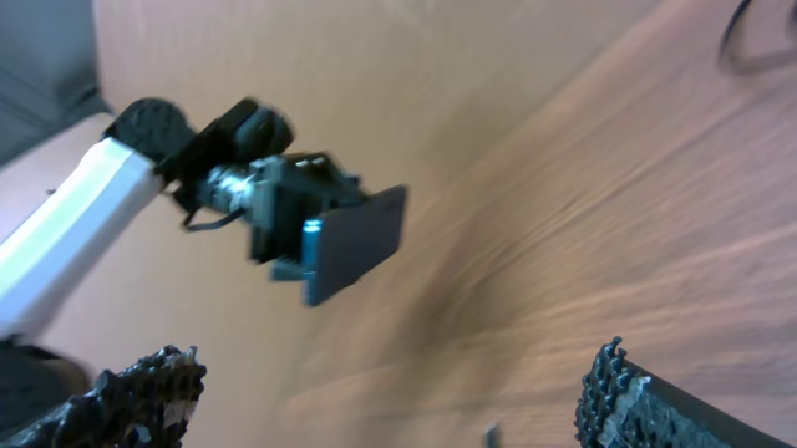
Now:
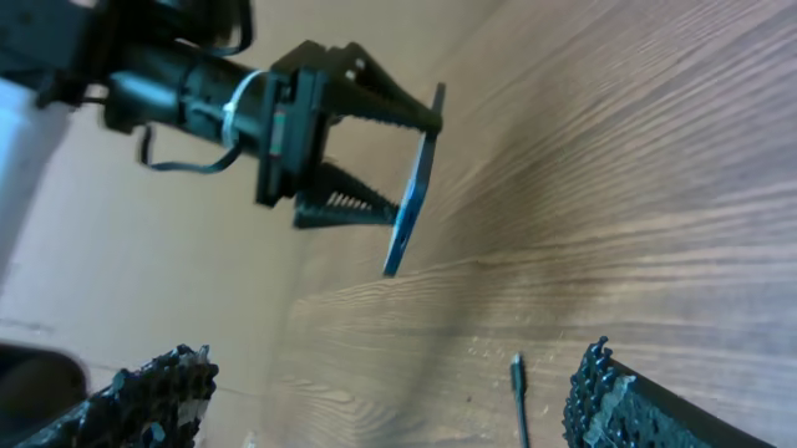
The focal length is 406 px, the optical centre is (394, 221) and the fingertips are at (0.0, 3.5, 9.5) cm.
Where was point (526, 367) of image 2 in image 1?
[499, 438]
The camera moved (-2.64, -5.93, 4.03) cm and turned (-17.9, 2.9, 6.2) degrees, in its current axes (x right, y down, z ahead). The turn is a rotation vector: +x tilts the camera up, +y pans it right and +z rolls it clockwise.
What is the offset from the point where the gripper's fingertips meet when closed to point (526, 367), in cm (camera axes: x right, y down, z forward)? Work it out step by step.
Same point in image 1: (499, 438)
Lens distortion: small
Corrected for the turn = (499, 438) rotated by (17.9, -2.9, -6.2) degrees = (482, 283)
Parallax in y = 283 − 367 = -84 px
Pixels from centre = 283 − 221 = 62 px
Depth = (focal length × move down − pixels from centre × move ahead) ÷ parallax = (406 × (-5.93) − 62 × 4.03) ÷ (-84) = (-2407.58 − 249.86) ÷ (-84) = -2657.44 ÷ (-84) = 31.6 cm
Right of the camera = (x − centre x) × depth ÷ focal length = (526 − 394) × 31.6 ÷ 406 = 10.3 cm
Down from the camera = (y − centre y) × depth ÷ focal length = (367 − 221) × 31.6 ÷ 406 = 11.4 cm
From the fingertips = (right, down, depth) − fingertips = (10.3, 11.4, 31.6) − (0.0, 3.5, 9.5) = (10.3, 7.9, 22.1) cm
Between the fingers? no
